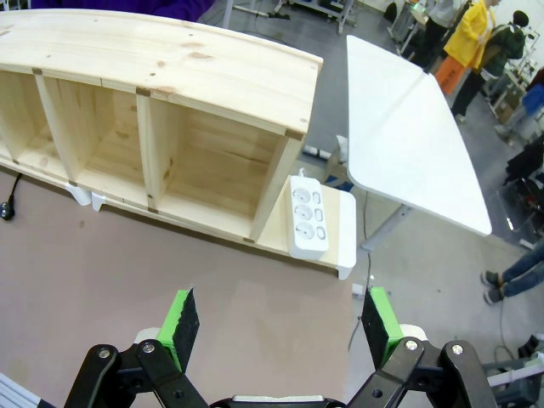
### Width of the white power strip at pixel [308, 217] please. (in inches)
Approximately 2.9 inches

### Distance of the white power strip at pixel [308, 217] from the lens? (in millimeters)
Approximately 596 millimeters

